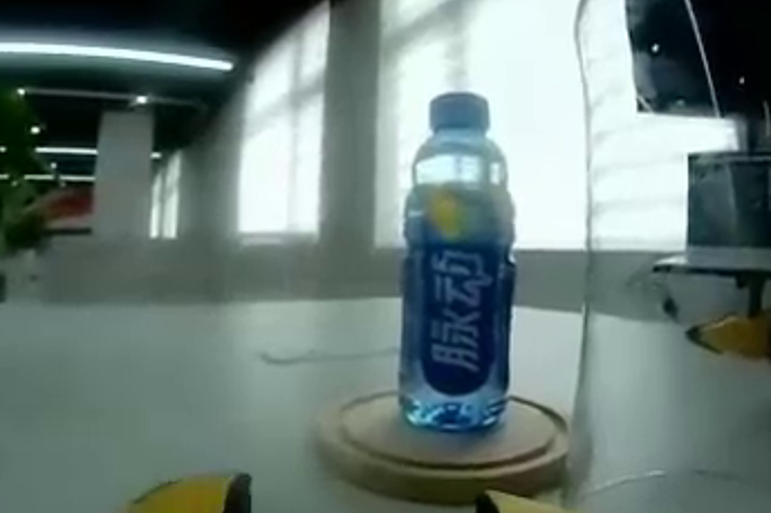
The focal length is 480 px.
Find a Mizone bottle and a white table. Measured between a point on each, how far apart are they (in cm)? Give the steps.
Mizone bottle: at (456, 265), depth ≈ 26.7 cm
White table: at (97, 433), depth ≈ 26.7 cm
Difference across the image ≈ 25.7 cm
Depth difference = 26.7 − 26.7 = 0.0 cm
Total distance = √(difference across the image² + depth difference²) = √(25.7² + 0.0²) = 25.7 cm
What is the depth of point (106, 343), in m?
0.571
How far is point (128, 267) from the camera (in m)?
1.035
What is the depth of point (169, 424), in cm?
30.3
